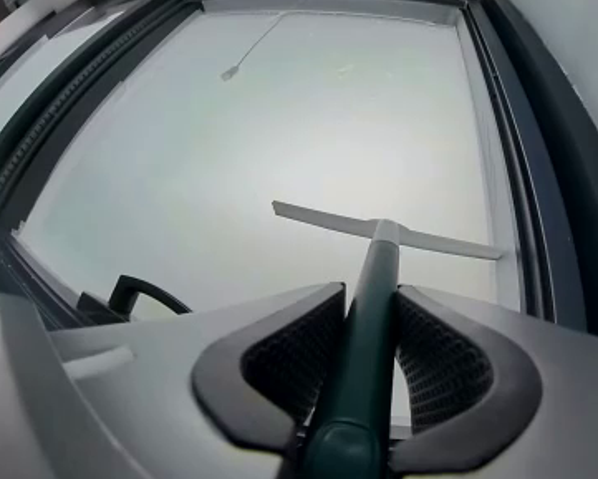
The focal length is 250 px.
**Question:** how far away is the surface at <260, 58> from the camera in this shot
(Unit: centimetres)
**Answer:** 42.0 cm.

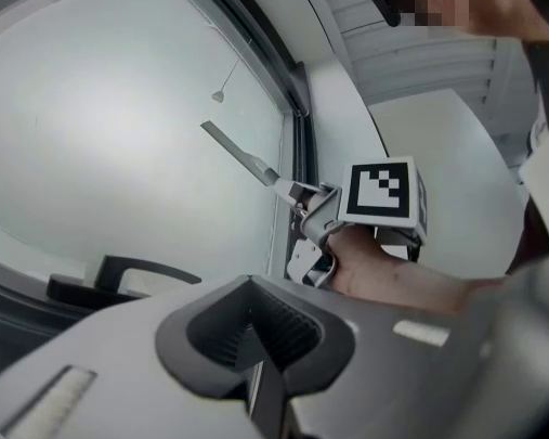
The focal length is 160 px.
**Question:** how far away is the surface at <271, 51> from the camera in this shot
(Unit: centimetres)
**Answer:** 37.4 cm.

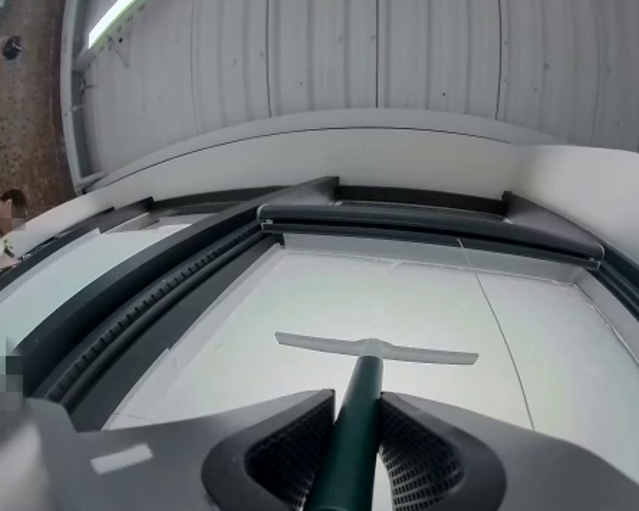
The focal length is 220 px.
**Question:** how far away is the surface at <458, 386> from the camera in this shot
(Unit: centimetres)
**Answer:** 17.4 cm.

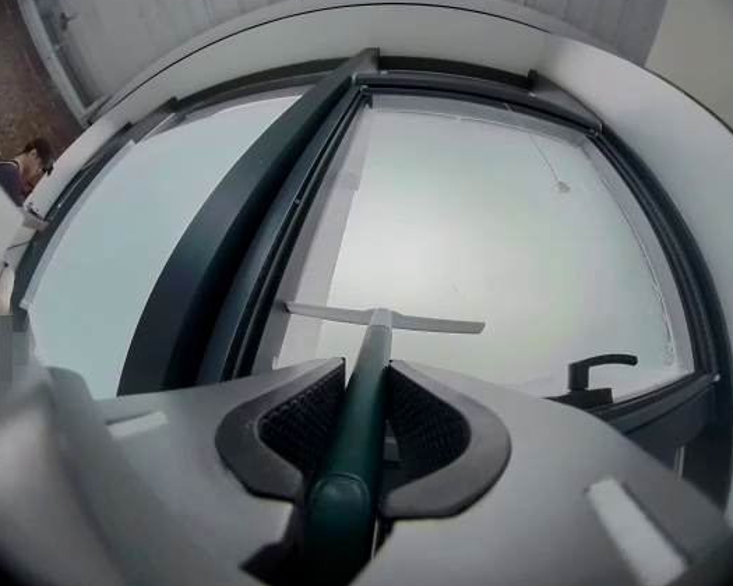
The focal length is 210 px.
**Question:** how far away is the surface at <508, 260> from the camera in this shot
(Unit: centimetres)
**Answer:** 28.1 cm.

